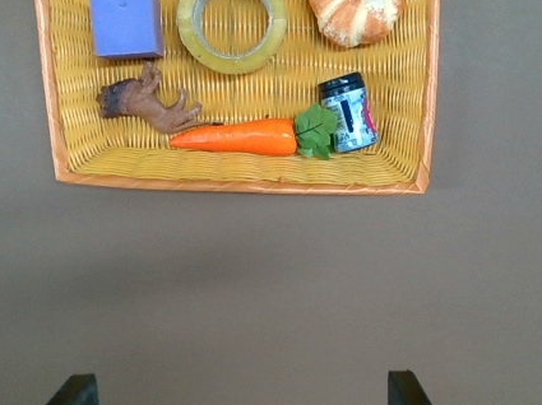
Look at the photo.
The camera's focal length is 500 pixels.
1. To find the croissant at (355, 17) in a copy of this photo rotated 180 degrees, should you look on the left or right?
left
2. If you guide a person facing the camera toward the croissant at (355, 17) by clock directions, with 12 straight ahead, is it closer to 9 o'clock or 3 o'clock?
9 o'clock
